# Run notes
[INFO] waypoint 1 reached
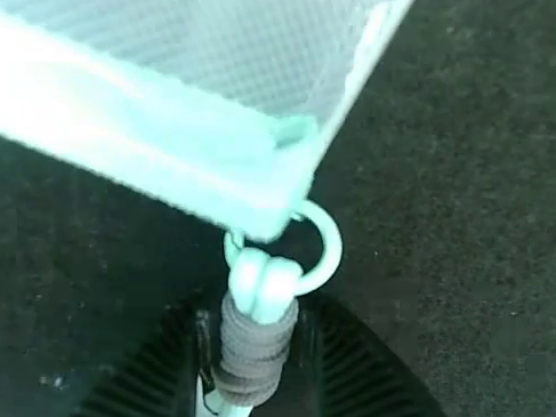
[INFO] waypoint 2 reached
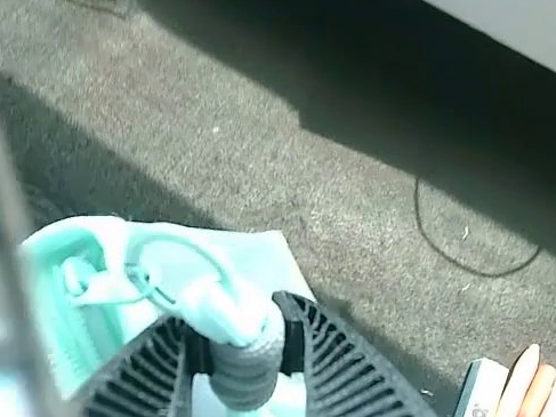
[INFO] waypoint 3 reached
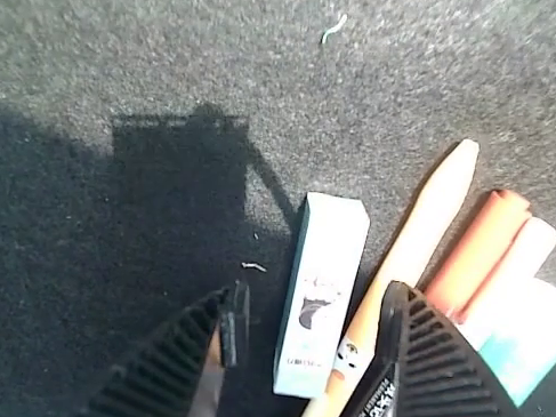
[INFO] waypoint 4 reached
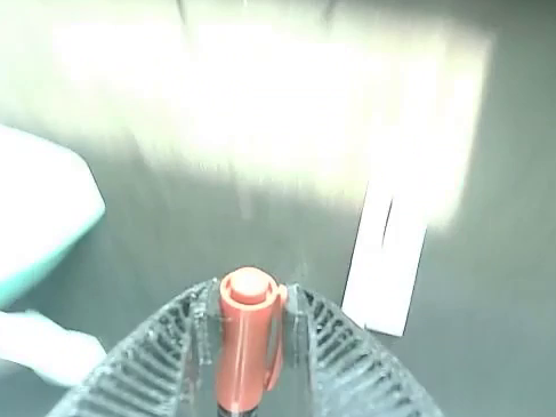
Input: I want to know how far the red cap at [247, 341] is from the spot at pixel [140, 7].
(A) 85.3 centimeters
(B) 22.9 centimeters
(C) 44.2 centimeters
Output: B
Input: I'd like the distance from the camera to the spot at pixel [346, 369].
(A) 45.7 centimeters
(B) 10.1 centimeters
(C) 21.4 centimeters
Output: B
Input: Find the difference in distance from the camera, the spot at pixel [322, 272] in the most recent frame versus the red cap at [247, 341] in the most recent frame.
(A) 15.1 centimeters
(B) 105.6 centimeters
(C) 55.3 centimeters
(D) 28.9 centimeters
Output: A
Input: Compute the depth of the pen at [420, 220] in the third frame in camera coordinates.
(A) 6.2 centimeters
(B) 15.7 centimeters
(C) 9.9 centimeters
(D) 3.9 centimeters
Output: B
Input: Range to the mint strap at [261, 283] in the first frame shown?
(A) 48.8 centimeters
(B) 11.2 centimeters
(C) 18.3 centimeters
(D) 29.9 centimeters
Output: B
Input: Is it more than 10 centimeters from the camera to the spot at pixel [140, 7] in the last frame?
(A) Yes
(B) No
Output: A
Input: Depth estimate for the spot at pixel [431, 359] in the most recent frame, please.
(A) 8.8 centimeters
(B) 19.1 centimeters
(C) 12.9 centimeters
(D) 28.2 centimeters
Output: D
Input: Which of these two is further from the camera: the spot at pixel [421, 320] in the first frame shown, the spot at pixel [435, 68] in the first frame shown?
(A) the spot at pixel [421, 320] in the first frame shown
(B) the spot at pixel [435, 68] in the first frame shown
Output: A
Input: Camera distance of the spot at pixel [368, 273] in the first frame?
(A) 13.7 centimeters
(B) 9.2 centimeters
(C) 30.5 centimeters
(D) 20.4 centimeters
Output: A
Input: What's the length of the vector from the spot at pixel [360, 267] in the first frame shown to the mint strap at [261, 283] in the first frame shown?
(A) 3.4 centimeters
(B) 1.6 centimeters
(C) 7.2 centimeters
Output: A
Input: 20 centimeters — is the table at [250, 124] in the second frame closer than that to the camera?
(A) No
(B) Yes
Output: A
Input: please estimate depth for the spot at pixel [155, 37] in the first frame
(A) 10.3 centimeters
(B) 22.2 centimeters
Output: A
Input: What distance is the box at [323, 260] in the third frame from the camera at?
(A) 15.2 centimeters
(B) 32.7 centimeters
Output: A
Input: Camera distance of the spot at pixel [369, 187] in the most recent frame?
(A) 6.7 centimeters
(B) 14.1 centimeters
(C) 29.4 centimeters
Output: C
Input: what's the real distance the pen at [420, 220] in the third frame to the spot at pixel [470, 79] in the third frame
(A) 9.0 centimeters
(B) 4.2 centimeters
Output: B
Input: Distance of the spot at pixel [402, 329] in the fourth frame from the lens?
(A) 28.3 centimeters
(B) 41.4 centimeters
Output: A
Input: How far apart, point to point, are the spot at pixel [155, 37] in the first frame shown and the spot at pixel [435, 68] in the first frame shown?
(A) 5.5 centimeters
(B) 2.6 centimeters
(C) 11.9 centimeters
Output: A
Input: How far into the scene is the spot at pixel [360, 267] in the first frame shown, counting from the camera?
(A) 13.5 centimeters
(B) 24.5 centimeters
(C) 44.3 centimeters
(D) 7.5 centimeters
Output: A
